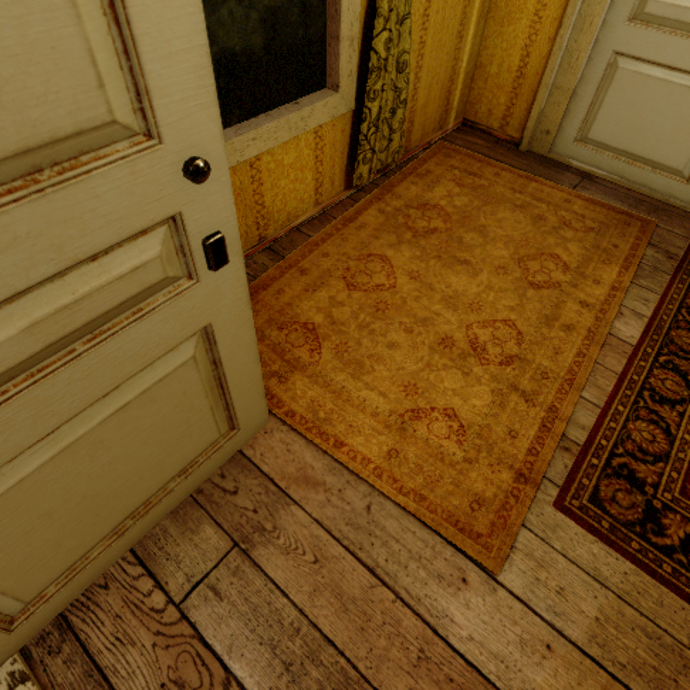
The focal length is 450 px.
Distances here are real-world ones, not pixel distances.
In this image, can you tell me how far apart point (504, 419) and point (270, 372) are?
1052 millimetres

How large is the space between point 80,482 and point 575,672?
1.56m

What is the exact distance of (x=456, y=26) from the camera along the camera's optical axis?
291 centimetres

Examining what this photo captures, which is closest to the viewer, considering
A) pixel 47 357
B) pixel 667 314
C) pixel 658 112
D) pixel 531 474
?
pixel 47 357

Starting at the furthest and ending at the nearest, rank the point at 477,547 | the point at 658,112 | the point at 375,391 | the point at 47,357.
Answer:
the point at 658,112 → the point at 375,391 → the point at 477,547 → the point at 47,357

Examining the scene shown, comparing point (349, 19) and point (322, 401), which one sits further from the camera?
point (349, 19)

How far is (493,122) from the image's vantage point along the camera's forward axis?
3.57m

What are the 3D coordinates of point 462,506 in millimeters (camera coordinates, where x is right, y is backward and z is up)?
(442, -1740, -599)

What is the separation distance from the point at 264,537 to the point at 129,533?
442mm

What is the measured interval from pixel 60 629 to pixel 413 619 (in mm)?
1104

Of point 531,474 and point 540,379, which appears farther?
point 540,379

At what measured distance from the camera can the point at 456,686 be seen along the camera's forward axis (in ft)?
4.67

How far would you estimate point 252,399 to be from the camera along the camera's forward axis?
169 cm

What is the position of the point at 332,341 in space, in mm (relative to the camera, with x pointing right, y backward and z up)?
(-56, -2205, 24)

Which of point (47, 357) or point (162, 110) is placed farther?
point (47, 357)

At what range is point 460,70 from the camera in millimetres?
3259

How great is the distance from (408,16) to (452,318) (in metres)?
1.64

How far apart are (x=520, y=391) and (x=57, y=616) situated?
1906 millimetres

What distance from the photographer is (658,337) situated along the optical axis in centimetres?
232

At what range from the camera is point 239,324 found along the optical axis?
4.50ft

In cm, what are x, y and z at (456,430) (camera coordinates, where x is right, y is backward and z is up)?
(47, -193, -36)

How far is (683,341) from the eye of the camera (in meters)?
2.30

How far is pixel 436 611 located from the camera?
154cm
